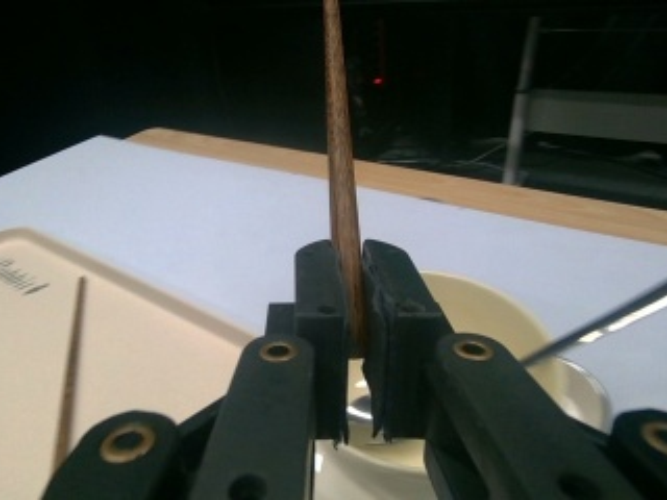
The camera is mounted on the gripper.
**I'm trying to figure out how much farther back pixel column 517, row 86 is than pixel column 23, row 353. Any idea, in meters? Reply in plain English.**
Pixel column 517, row 86 is farther by 1.23 m.

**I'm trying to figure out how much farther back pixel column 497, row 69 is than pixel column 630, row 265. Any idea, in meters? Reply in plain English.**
Pixel column 497, row 69 is farther by 1.41 m.

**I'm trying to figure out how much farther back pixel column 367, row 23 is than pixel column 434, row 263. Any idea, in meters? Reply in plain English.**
Pixel column 367, row 23 is farther by 1.53 m.

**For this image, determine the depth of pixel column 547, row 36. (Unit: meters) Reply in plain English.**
The camera is 1.53 m from pixel column 547, row 36.

